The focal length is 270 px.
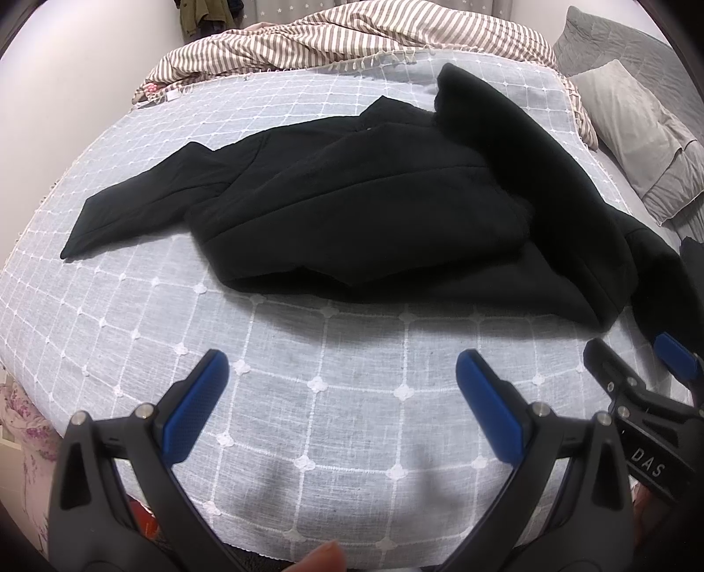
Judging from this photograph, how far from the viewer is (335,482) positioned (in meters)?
0.144

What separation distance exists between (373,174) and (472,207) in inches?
3.09

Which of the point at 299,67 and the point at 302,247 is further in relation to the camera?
the point at 299,67

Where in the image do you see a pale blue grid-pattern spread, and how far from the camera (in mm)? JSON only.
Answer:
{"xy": [308, 418], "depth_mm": 170}

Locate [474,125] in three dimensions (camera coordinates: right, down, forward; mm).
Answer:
(112, -131, 184)

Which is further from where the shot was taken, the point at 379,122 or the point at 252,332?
the point at 379,122

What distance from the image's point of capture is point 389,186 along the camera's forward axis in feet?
0.507

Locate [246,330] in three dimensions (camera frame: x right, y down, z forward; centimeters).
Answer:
(-8.1, 4.3, 20.8)

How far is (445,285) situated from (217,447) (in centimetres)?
21.4

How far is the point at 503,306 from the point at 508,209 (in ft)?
0.264

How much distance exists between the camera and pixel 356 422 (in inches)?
6.62

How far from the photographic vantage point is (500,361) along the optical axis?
18.9 centimetres

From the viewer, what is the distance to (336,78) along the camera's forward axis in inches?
22.01

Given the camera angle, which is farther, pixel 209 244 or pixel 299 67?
pixel 299 67

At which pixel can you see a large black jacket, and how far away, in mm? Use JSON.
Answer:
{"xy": [374, 216], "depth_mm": 157}

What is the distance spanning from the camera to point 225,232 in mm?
180

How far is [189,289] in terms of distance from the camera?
22.8cm

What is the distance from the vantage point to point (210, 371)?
0.090m

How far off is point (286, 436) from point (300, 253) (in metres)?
0.129
